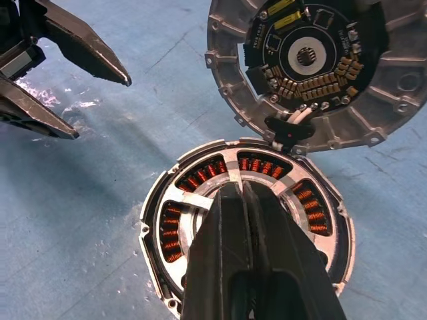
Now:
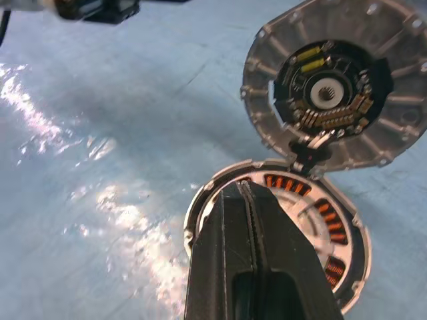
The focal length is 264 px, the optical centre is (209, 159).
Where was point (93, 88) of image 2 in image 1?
[62, 62]
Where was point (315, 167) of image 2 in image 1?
[296, 147]
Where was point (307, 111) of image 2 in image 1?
[285, 79]
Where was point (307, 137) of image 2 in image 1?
[286, 112]
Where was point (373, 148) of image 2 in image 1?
[363, 123]
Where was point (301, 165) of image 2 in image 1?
[280, 145]
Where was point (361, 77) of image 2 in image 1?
[348, 33]
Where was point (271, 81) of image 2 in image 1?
[240, 44]
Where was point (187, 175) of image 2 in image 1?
[158, 156]
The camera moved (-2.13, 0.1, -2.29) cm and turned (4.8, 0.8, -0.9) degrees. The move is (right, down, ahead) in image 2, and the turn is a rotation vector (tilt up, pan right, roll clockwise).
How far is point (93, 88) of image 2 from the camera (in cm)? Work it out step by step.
Match in image 1: (62, 62)
Lens distortion: small
Corrected for the turn = (62, 62) rotated by (-4.8, -0.8, 0.9) degrees = (63, 84)
Parallax in x = 63 − 93 = -30 px
Pixels from centre = 63 − 209 = -146 px
Depth = (focal length × move right − pixels from centre × move ahead) ÷ parallax = (264 × (-2.13) − (-146) × (-2.29)) ÷ (-30) = (-562.32 − 334.34) ÷ (-30) = -896.66 ÷ (-30) = 29.9 cm
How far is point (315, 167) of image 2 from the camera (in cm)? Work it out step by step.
Match in image 1: (296, 147)
Lens distortion: small
Corrected for the turn = (296, 147) rotated by (-4.8, -0.8, 0.9) degrees = (292, 170)
Parallax in x = 292 − 315 = -23 px
Pixels from centre = 292 − 209 = 83 px
Depth = (focal length × move right − pixels from centre × move ahead) ÷ parallax = (264 × (-2.13) − 83 × (-2.29)) ÷ (-23) = (-562.32 − (-190.07)) ÷ (-23) = -372.25 ÷ (-23) = 16.2 cm
